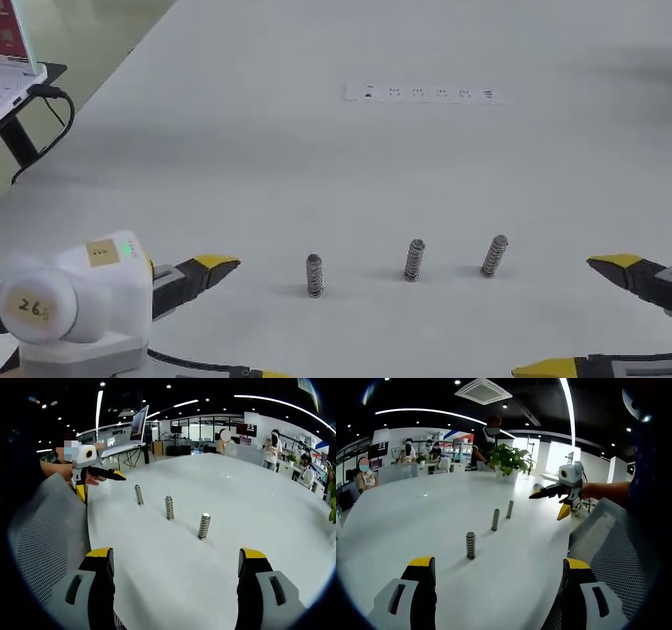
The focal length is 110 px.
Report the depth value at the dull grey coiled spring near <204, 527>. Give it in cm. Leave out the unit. 18.7
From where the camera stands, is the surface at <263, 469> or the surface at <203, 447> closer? surface at <263, 469>
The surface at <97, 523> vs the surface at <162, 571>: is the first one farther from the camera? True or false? true
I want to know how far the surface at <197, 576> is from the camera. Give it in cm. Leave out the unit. 14.3
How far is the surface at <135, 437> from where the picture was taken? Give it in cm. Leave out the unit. 61.7
